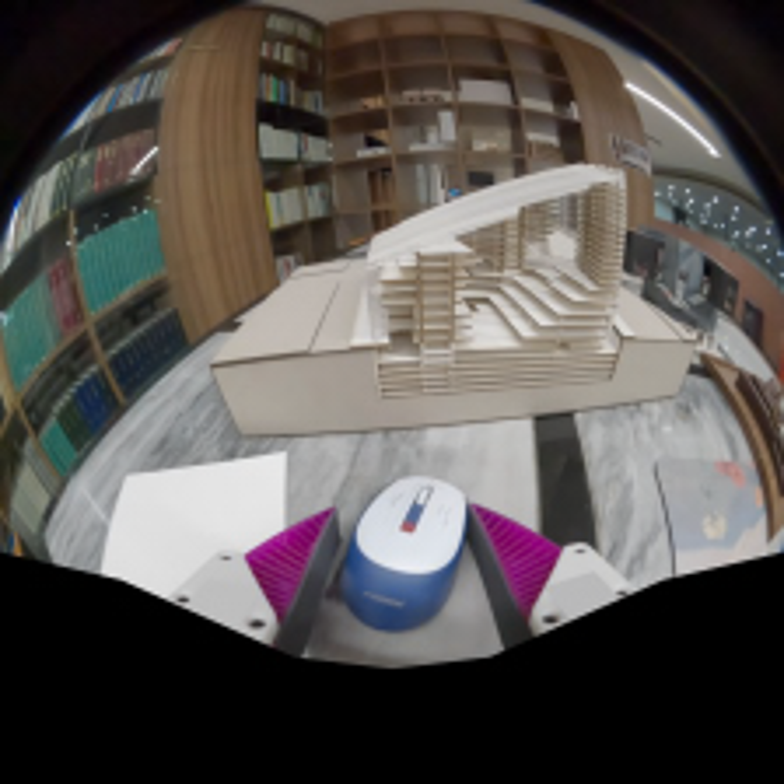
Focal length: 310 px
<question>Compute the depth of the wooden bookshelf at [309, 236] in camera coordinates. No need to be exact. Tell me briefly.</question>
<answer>The wooden bookshelf at [309, 236] sits about 81 inches away.</answer>
